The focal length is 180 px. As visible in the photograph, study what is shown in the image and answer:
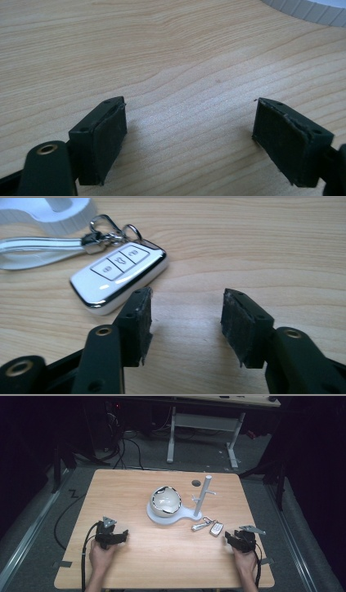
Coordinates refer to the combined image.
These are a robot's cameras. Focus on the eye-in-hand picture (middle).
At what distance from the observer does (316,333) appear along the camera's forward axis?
10.6cm

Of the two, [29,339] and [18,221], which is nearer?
[29,339]

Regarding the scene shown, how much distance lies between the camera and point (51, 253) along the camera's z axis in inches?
5.93

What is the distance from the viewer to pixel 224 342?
108 mm

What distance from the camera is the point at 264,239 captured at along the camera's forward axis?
0.490 ft

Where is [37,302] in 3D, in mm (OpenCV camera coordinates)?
(-102, 5, 133)

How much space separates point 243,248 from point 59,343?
153mm

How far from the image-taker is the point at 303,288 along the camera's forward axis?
122 mm

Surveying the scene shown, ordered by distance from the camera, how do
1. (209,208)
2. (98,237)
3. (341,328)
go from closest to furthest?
1. (341,328)
2. (98,237)
3. (209,208)

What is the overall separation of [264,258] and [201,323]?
75mm

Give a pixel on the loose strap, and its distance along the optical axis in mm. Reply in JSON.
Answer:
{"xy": [40, 250], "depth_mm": 151}

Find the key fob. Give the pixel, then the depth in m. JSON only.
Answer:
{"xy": [118, 275], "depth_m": 0.120}

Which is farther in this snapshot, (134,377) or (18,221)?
(18,221)

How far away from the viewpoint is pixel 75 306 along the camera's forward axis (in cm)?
12.9

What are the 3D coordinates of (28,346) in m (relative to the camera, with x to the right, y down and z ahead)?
(-0.094, 0.033, 0.115)

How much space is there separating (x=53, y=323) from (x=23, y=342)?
0.02m

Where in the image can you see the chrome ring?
(112,230)

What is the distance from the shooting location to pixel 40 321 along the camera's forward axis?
12.4cm

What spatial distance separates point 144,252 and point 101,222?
0.272 feet

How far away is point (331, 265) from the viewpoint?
13.1 centimetres
